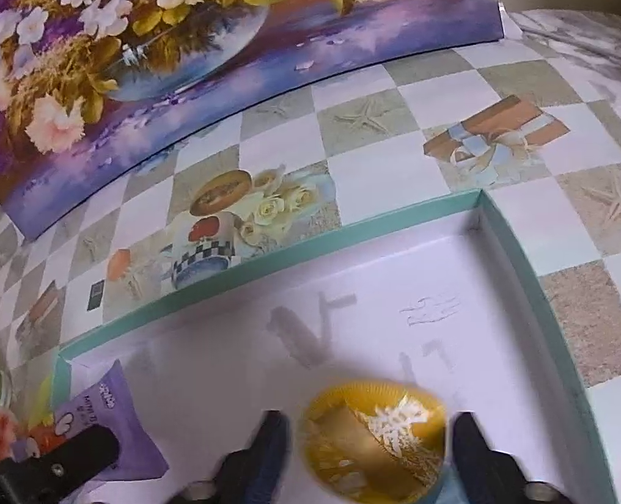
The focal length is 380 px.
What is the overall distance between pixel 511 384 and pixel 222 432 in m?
0.14

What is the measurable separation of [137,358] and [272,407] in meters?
0.11

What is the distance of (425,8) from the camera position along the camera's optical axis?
0.27 metres

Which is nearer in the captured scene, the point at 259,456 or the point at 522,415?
the point at 259,456

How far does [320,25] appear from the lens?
28.1cm

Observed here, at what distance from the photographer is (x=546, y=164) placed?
193 millimetres

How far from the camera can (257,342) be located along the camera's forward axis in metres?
0.19

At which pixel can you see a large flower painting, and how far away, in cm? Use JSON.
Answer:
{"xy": [187, 30], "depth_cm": 27.7}

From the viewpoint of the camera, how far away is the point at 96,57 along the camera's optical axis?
280 mm

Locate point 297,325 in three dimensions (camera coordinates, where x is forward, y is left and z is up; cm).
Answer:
(19.0, 0.7, -3.7)

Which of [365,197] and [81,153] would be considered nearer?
[365,197]

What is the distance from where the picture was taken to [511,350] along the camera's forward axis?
14.5cm

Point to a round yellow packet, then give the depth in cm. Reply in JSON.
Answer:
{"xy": [374, 443], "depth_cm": 10.2}

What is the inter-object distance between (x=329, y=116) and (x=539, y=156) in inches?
6.04

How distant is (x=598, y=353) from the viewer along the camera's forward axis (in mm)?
130

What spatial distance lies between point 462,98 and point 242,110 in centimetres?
19.2

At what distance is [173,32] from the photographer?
27.7 centimetres

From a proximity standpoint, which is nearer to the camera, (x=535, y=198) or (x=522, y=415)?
(x=522, y=415)

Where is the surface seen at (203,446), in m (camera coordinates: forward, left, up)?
(0.173, 0.059, -0.098)
